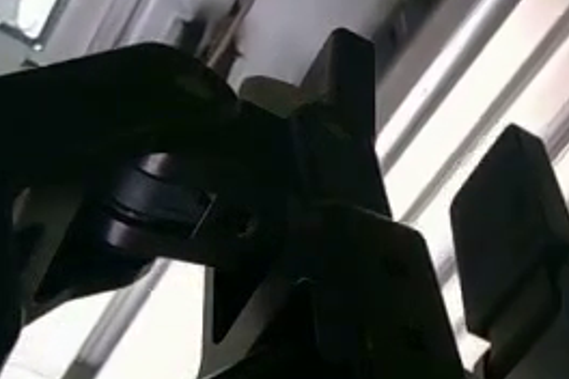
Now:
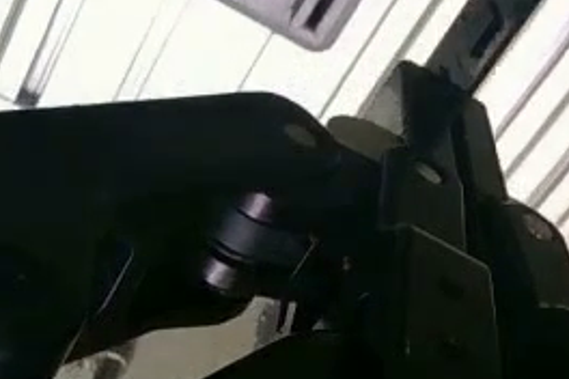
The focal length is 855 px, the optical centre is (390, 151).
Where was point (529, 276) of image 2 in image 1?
on the gripper
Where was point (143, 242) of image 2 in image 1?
on the gripper
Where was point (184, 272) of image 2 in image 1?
on the gripper
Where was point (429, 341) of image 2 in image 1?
on the gripper
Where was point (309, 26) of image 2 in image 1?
hidden
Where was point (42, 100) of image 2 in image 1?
out of view
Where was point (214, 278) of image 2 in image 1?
on the gripper
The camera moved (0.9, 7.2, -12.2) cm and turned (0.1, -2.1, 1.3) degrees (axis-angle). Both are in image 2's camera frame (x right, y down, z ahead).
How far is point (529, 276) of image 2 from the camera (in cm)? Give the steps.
Match in image 1: it moves with the camera, so can't triangulate
Estimated depth ≈ 10.9 cm
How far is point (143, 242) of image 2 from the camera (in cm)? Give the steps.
Match in image 1: it moves with the camera, so can't triangulate
Estimated depth ≈ 9.5 cm
